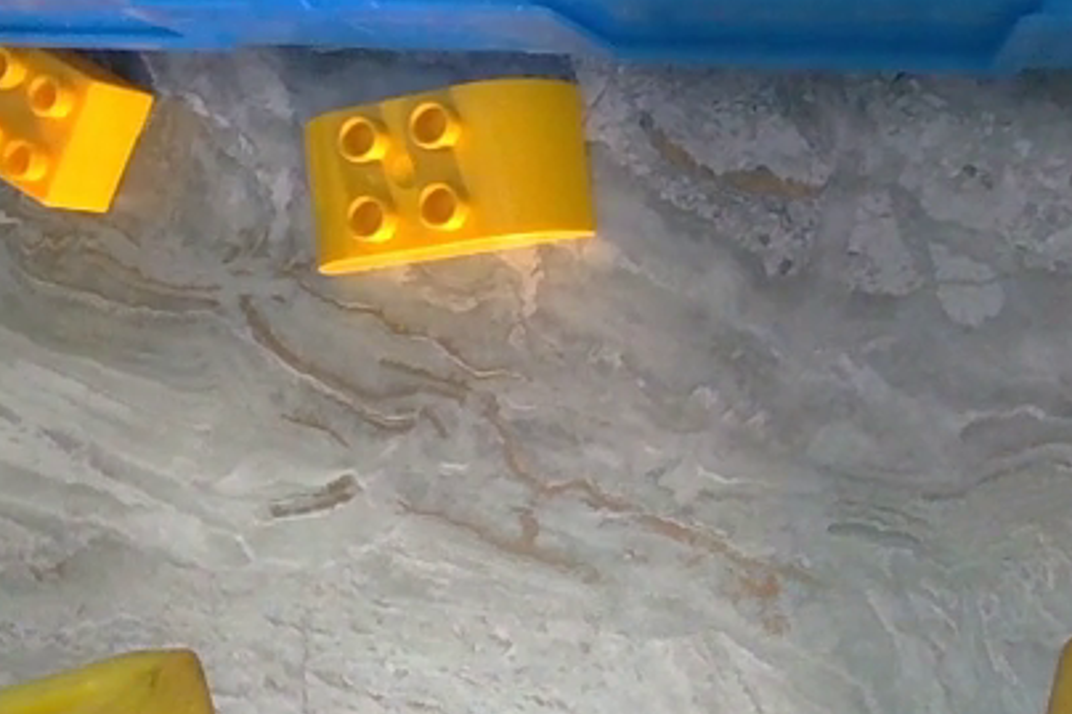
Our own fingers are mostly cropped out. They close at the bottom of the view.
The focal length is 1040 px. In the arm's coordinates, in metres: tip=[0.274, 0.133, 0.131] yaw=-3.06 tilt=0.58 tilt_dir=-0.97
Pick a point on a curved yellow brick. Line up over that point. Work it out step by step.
Curved yellow brick: at (447, 171)
Going straight down, the gripper lands at: (812, 511)
Gap right in the image ≈ -0.067 m
Gap up in the image ≈ 0.068 m
Image right, in the arm's axes = (cos(yaw), sin(yaw)) = (cos(-3.06), sin(-3.06)) = (-0.997, -0.082)
Image up, in the arm's axes = (-sin(yaw), cos(yaw)) = (0.082, -0.997)
Move = gap right * image right + gap up * image up = -0.067 * (-0.997, -0.082) + 0.068 * (0.082, -0.997) = (0.072, -0.062) m
New position = tip + move = (0.274, 0.133) + (0.072, -0.062) = (0.346, 0.071) m
Distance to move = sqrt(0.072^2 + (-0.062)^2) = 0.095 m
Lined up before the move (within 0.02 m)? 0.095 >= 0.02, so no
